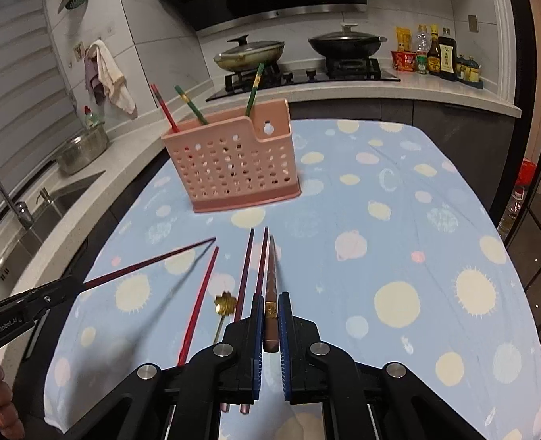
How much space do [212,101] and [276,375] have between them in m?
0.930

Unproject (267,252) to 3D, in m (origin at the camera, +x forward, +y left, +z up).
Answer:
(0.312, 0.004, -0.041)

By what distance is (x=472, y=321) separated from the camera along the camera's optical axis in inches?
7.01

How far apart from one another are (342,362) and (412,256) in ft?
0.794

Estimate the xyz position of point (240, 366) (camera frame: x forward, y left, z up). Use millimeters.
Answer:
(70, 10, -48)

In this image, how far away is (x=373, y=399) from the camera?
5.7cm

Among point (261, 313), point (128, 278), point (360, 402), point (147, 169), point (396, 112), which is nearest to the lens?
point (360, 402)

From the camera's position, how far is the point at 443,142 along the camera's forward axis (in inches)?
28.76

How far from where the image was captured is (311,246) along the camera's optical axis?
0.305 meters

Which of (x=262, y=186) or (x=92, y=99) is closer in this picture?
(x=262, y=186)

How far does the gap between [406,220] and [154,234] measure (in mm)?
396

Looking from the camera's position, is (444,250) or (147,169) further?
(147,169)

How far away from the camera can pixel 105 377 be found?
0.672ft

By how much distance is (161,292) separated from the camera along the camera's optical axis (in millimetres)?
295

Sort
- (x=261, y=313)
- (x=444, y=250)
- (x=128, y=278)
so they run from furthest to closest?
(x=128, y=278), (x=444, y=250), (x=261, y=313)

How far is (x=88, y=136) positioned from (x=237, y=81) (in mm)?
672

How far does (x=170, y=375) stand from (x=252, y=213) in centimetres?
32.0

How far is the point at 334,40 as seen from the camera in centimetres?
74.4

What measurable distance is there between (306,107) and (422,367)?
798mm

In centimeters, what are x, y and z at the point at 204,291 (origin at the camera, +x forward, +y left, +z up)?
(28.4, 8.1, -8.6)

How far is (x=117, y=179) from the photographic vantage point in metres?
0.507

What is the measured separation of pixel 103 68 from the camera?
0.660 metres

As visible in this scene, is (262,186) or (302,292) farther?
(262,186)
